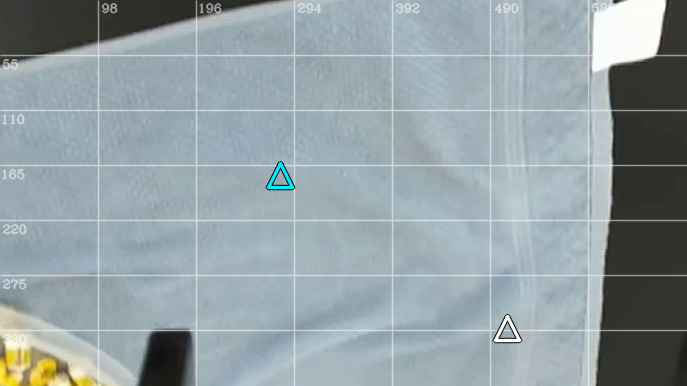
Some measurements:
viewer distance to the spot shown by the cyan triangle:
20.3in
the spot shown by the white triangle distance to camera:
23.9in
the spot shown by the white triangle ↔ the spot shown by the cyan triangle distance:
7.9in
